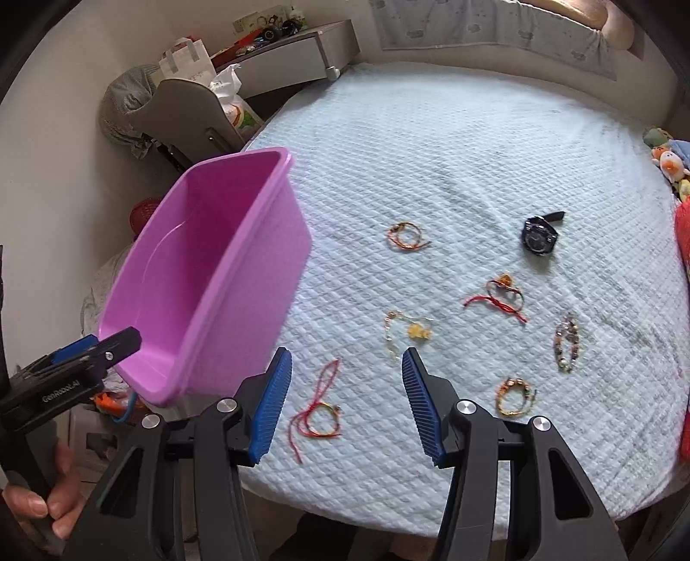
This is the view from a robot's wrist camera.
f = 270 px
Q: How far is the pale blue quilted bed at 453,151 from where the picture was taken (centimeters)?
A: 49.6
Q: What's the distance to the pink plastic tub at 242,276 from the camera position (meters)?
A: 0.281
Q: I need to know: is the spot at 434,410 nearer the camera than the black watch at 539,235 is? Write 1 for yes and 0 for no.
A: 1
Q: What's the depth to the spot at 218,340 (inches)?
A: 10.2
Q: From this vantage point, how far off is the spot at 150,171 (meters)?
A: 1.017
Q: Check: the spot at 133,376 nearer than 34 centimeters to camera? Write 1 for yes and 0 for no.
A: 1
